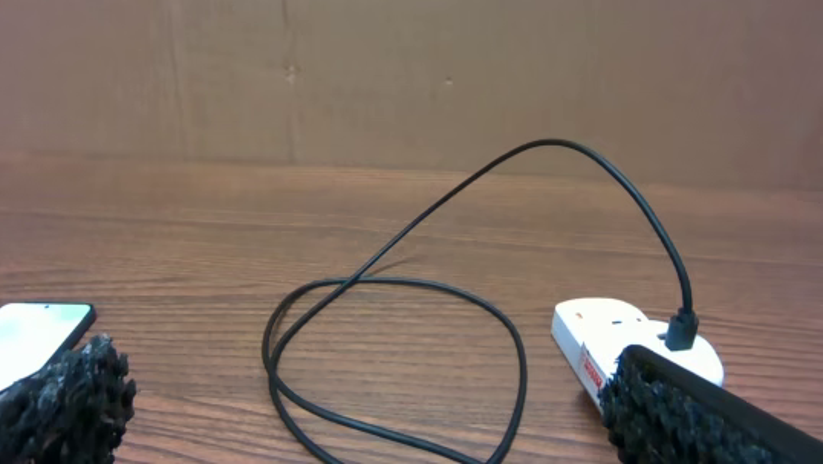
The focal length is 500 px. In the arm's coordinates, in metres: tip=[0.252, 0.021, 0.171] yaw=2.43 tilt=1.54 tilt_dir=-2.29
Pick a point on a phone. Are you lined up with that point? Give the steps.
Phone: pixel (28, 331)
Spot straight below the gripper: below the image
Offset right in the image ≈ -0.248 m
Offset up in the image ≈ 0.198 m
Image right, in the arm's axes = (cos(yaw), sin(yaw)) = (cos(2.43), sin(2.43)) = (-0.757, 0.653)
Image up, in the arm's axes = (-sin(yaw), cos(yaw)) = (-0.653, -0.757)
Move = offset right * image right + offset up * image up = -0.248 * (-0.757, 0.653) + 0.198 * (-0.653, -0.757) = (0.058, -0.312) m
Target = tip + move = (0.252, 0.021) + (0.058, -0.312) = (0.310, -0.291) m
Distance to move = sqrt(0.058^2 + (-0.312)^2) = 0.317 m
Lined up (within 0.02 m)? 0.317 >= 0.02, so no
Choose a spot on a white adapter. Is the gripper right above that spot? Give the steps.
White adapter: pixel (601, 325)
Spot straight below the gripper: below the image
Offset right in the image ≈ 0.150 m
Offset up in the image ≈ 0.182 m
Image right, in the arm's axes = (cos(yaw), sin(yaw)) = (cos(2.43), sin(2.43)) = (-0.757, 0.653)
Image up, in the arm's axes = (-sin(yaw), cos(yaw)) = (-0.653, -0.757)
Move = offset right * image right + offset up * image up = 0.150 * (-0.757, 0.653) + 0.182 * (-0.653, -0.757) = (-0.232, -0.040) m
Target = tip + move = (0.252, 0.021) + (-0.232, -0.040) = (0.020, -0.019) m
Distance to move = sqrt((-0.232)^2 + (-0.040)^2) = 0.235 m
Lined up (within 0.02 m)? 0.235 >= 0.02, so no
